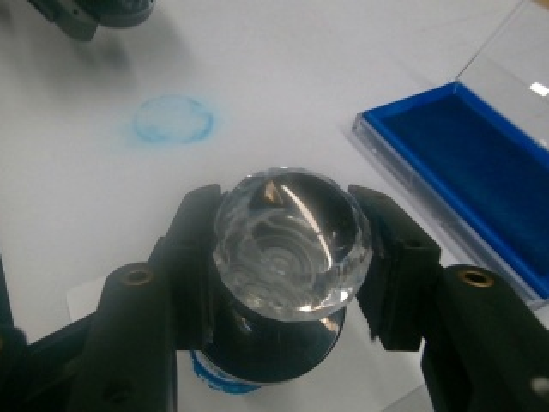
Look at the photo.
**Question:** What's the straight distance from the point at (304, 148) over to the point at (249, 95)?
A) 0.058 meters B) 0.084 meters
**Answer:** A

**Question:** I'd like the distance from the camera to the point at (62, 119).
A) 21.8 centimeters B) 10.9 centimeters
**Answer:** A

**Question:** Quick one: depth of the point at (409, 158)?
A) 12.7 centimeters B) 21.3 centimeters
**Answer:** B

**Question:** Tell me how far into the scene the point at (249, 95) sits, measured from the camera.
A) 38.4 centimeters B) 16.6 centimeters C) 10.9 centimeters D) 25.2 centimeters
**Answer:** D

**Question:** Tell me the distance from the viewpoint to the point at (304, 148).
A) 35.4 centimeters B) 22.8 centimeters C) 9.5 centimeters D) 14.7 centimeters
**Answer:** B

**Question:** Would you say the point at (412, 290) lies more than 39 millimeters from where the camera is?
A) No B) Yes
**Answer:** B

